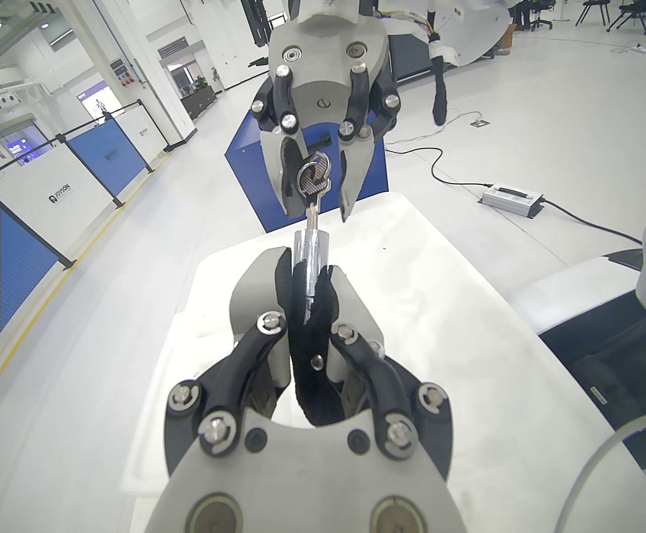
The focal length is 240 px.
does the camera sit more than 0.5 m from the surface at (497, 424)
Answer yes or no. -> no
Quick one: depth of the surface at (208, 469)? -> 0.05 m
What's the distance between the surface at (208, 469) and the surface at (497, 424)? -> 0.34 m
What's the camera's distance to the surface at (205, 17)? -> 4.96 m
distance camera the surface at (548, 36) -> 3.42 m
